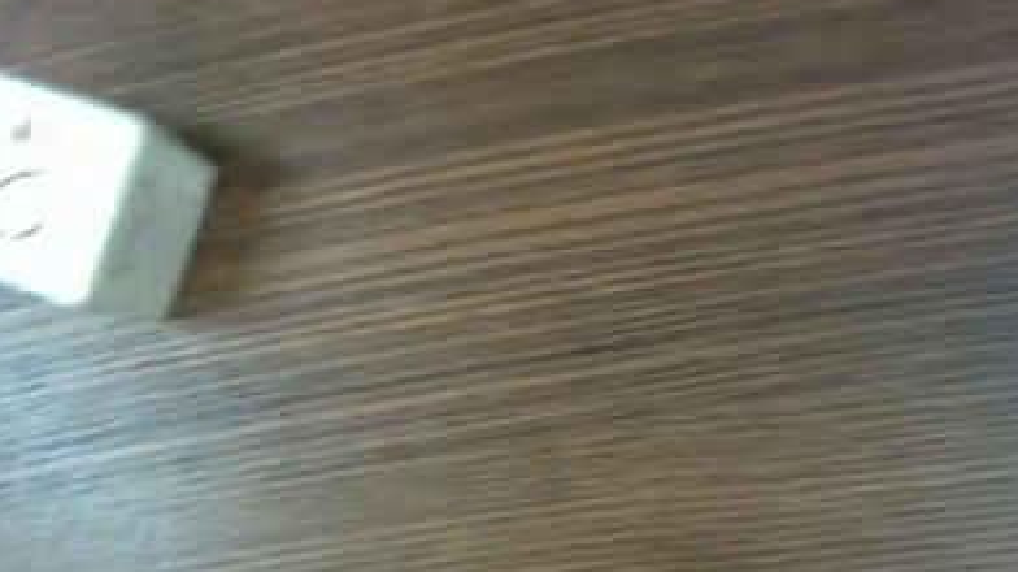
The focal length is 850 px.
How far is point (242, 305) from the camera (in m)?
0.155
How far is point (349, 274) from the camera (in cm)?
15.3
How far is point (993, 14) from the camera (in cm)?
14.2
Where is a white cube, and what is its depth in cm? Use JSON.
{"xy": [74, 191], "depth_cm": 12.7}
